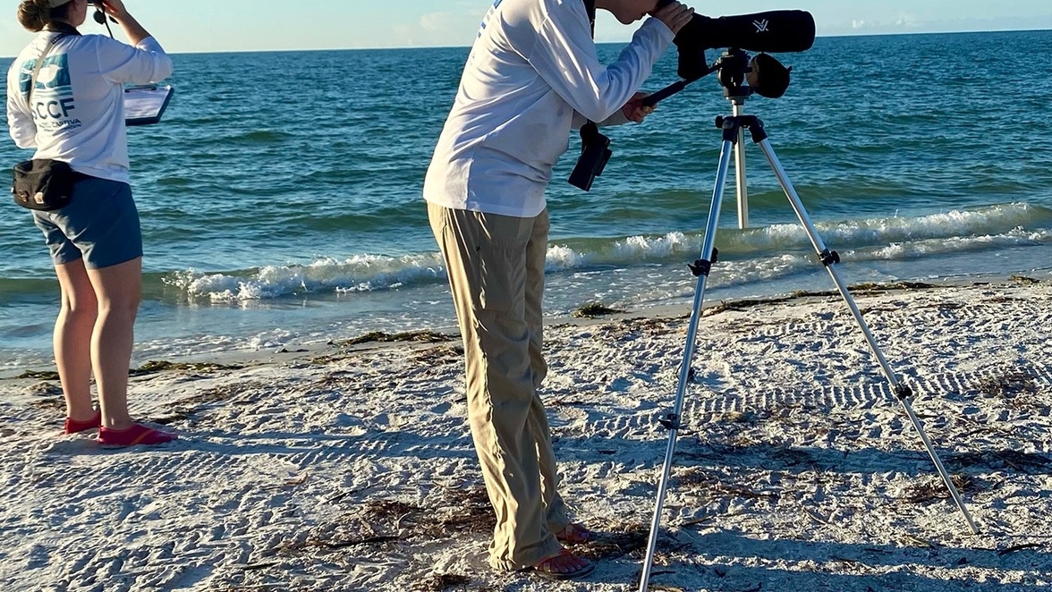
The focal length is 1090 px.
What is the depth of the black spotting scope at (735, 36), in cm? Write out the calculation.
Edges: (677, 51), (812, 17)
Real span ≈ 36.8 cm
Span in pixels = √((812 − 677)² + (51 − 17)²) = 139 px
Distance from the camera = focal length × real span ÷ span in pixels = 1090 × 36.8 ÷ 139 = 288.6 cm
